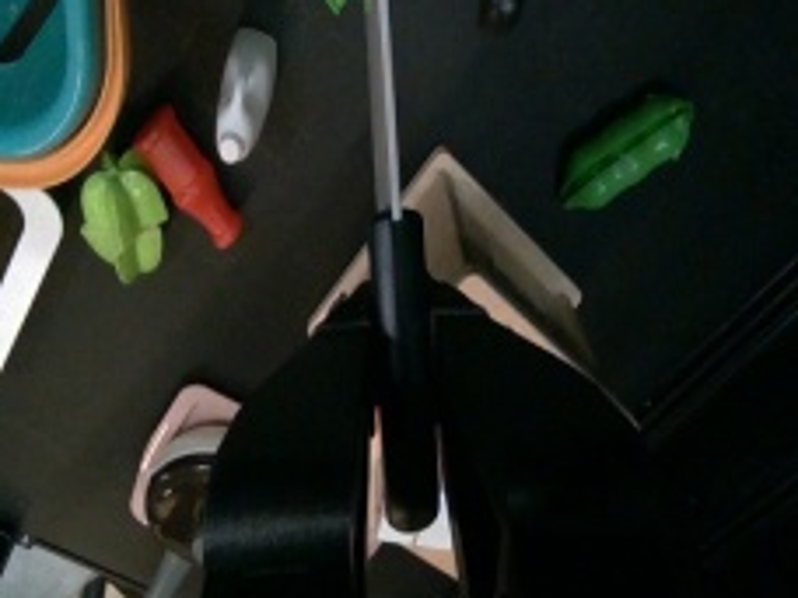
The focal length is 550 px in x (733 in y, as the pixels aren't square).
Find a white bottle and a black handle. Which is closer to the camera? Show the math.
White bottle: at (246, 85), depth ~ 29.1 cm
Black handle: at (404, 361), depth ~ 11.1 cm
Depths: 11.1 < 29.1
Closer to the camera: black handle
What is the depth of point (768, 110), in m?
0.365
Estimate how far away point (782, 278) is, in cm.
42.3
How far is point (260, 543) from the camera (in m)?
0.071
